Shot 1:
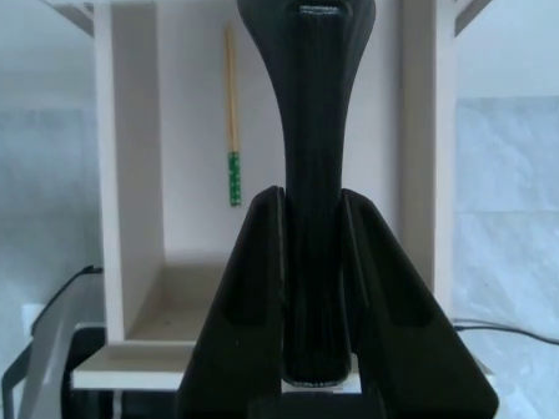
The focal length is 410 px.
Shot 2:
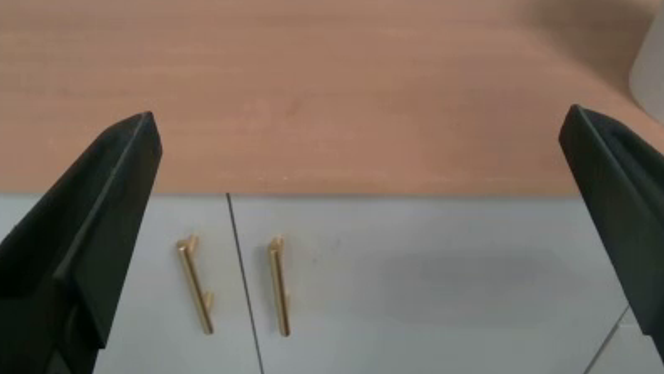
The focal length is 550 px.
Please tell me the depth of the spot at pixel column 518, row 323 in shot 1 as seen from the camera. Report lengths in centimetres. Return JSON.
{"estimate_cm": 93.1}
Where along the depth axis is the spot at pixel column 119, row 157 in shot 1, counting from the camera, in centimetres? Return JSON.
{"estimate_cm": 42.0}
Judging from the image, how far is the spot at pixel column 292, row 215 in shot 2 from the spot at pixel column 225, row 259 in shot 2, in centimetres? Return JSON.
{"estimate_cm": 9.7}
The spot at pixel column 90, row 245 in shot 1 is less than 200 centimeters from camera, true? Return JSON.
{"estimate": true}
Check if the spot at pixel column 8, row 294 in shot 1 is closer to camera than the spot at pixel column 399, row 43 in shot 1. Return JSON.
{"estimate": false}
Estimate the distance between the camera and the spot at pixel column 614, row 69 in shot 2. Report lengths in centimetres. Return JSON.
{"estimate_cm": 54.5}
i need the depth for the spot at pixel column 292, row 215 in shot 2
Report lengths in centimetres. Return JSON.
{"estimate_cm": 47.5}
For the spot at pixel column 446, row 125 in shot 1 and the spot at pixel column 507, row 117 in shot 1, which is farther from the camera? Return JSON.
{"estimate": "spot at pixel column 507, row 117 in shot 1"}
